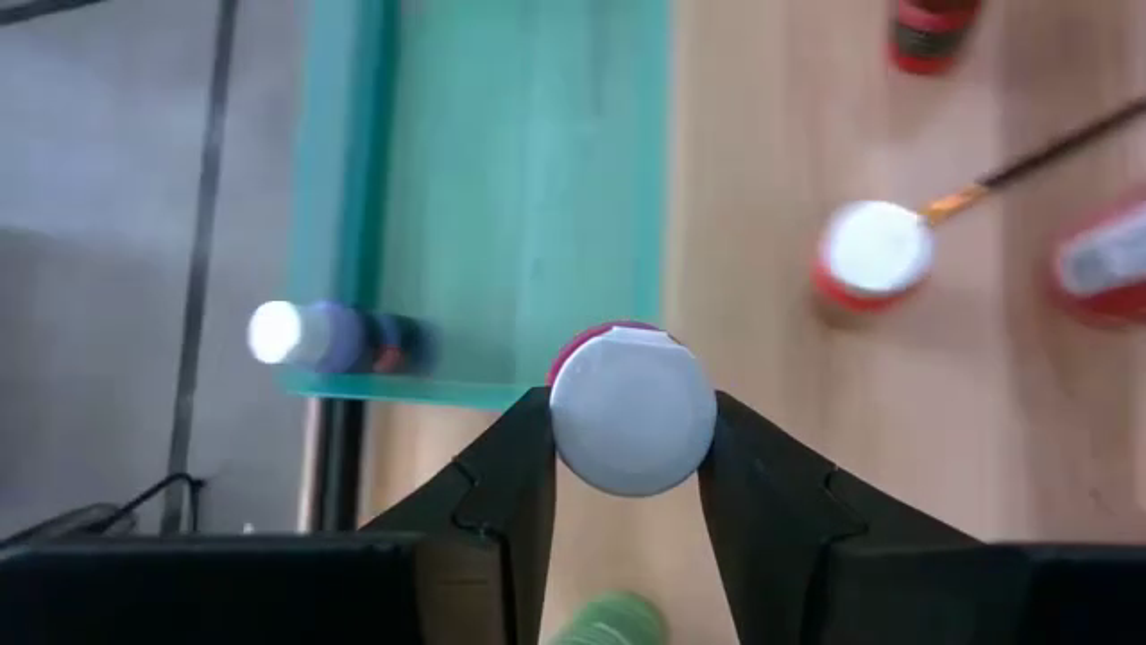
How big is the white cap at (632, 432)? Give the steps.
Actual size: about 2.6 cm
Endpoints: (632, 328), (632, 495)
Size in pixels = 495 - 328 = 167 px
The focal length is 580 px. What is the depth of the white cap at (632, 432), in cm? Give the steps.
Depth = focal length * actual size / size in pixels = 580 * 2.6 / 167 = 9.0 cm
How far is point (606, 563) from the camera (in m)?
0.284
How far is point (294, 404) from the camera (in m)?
1.425
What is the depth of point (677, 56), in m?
0.298
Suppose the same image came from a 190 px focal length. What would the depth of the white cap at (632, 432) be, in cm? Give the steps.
Depth = focal length * actual size / size in pixels = 190 * 2.6 / 167 = 3.0 cm
